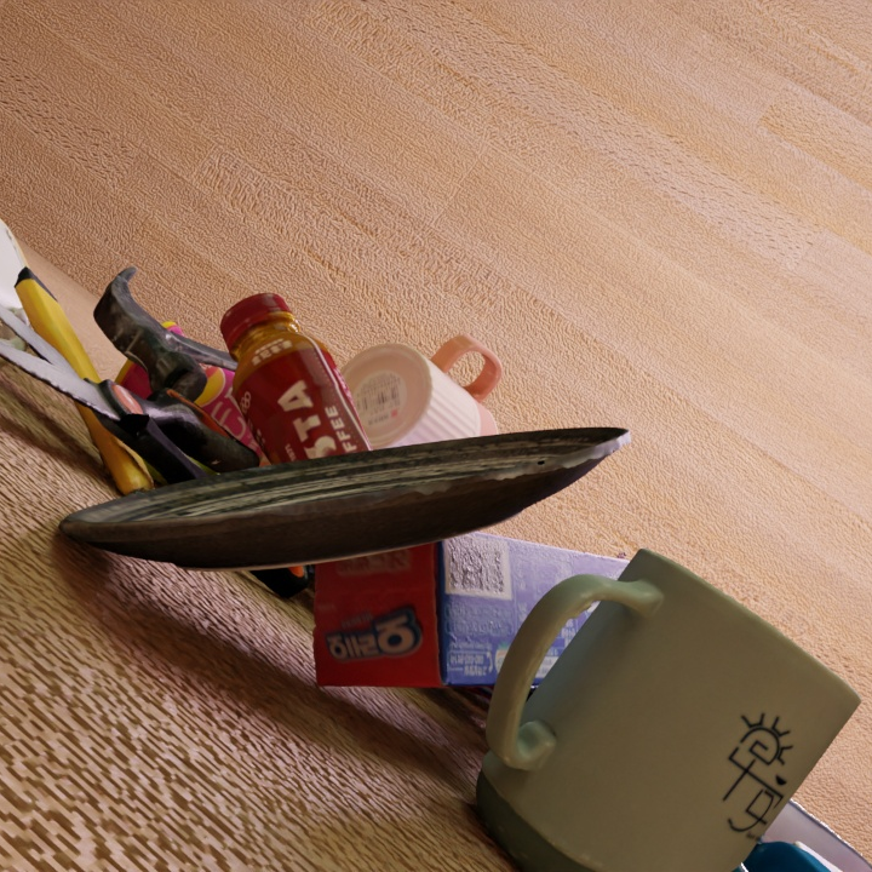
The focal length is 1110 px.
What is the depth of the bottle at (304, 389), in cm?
57.9
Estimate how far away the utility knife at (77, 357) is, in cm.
51.3
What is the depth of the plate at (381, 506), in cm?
35.4
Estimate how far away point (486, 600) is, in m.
0.423
